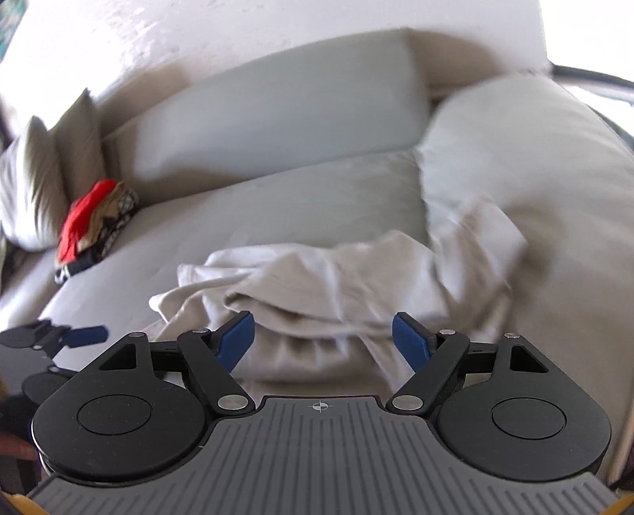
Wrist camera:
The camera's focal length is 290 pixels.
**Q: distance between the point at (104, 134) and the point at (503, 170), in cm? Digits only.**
113.7

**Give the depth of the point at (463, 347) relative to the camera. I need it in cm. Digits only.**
8.1

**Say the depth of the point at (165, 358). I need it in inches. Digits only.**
3.1

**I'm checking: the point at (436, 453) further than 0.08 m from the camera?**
Nope

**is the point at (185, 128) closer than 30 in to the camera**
Yep

